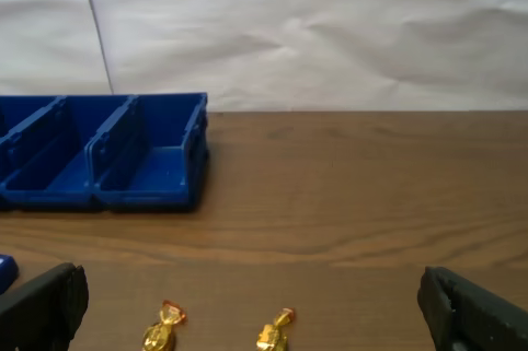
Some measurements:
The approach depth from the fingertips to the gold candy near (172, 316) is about 11 cm.
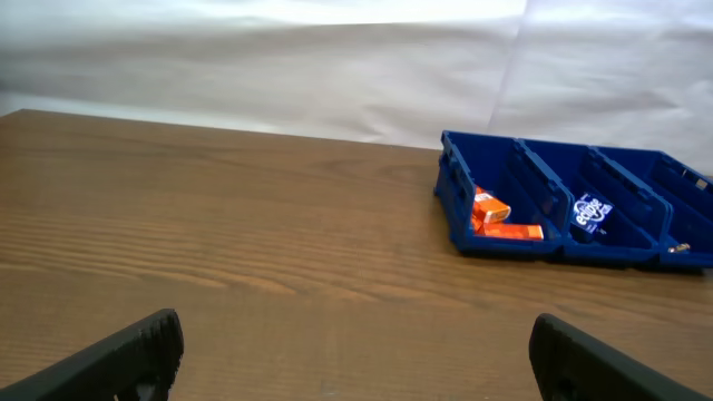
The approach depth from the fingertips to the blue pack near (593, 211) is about 29 cm.
